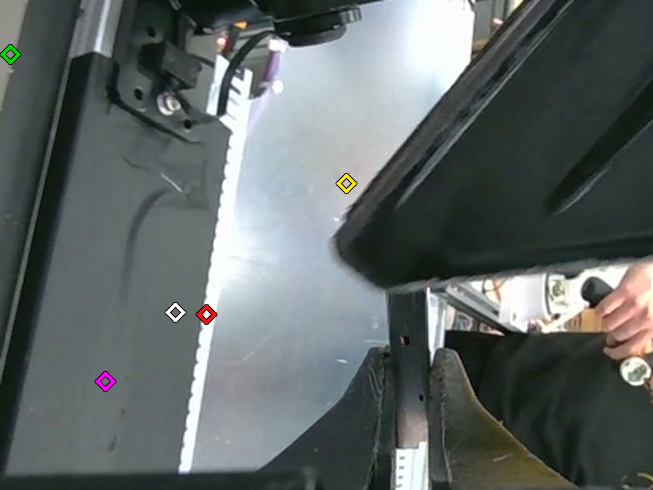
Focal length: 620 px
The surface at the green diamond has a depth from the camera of 32.6 centimetres.
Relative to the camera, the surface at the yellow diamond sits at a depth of 61.9 centimetres.
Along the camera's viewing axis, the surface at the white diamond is 40.8 centimetres out.
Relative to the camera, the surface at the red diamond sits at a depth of 43.3 centimetres.
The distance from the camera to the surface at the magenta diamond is 36.2 centimetres.
